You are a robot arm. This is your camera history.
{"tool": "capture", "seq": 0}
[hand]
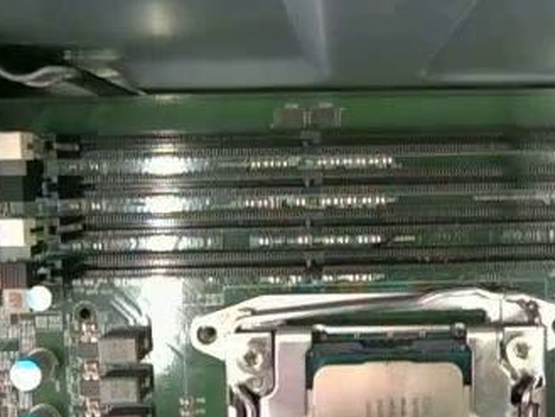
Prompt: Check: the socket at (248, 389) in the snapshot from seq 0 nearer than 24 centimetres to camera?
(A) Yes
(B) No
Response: A

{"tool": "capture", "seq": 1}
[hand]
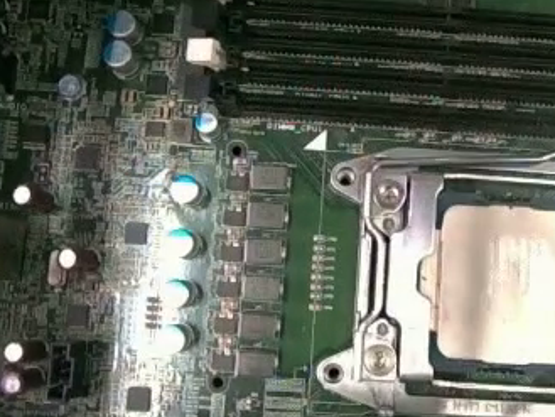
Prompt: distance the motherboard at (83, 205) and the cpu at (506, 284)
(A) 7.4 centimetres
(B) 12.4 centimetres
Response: B

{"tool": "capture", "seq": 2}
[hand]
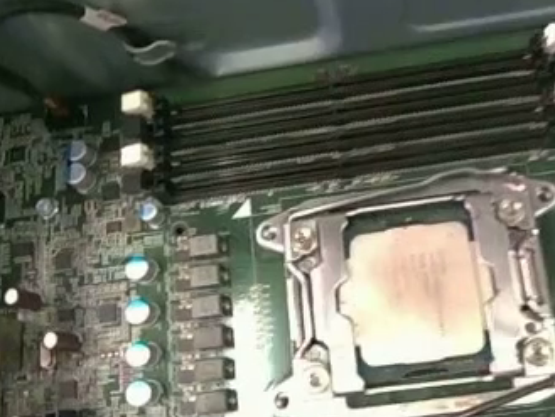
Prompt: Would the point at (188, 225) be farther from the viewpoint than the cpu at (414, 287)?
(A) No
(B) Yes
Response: B

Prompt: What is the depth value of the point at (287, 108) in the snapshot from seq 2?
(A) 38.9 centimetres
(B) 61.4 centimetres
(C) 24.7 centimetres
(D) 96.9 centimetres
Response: C

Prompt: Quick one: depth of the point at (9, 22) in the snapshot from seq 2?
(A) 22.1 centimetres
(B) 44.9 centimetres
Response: A

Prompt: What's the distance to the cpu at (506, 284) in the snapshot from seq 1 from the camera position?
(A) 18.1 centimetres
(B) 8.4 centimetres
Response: A

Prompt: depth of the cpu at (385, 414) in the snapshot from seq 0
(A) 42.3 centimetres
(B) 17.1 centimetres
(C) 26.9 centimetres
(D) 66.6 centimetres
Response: B

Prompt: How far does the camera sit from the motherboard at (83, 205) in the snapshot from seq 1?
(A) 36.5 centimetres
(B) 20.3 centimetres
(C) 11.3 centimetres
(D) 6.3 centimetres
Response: B

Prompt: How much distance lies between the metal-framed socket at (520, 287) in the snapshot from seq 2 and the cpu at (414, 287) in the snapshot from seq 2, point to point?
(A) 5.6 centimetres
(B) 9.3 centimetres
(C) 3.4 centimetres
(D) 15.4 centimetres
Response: C

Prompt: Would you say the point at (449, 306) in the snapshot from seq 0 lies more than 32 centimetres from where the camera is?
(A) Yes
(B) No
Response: B

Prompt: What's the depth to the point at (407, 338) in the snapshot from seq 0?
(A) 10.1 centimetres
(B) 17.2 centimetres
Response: B

